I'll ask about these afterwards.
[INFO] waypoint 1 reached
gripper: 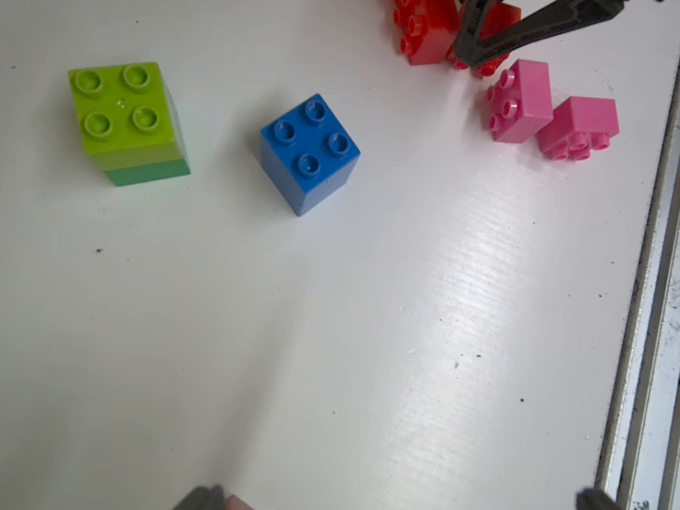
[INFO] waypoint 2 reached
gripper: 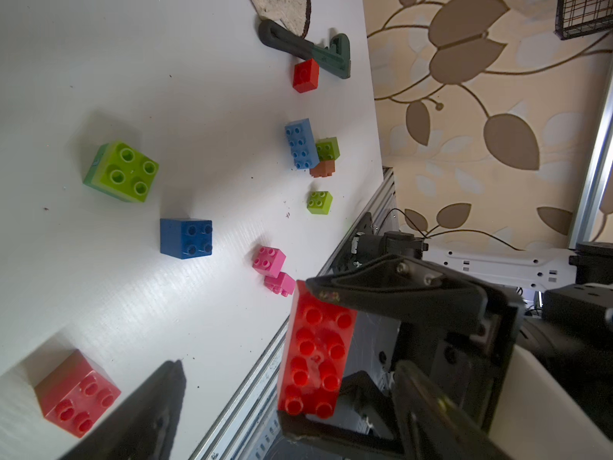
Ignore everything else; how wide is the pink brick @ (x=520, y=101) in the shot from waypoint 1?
Just about 3.6 cm.
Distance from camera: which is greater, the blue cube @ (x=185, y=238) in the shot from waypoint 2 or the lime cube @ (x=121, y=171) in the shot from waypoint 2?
The blue cube is more distant.
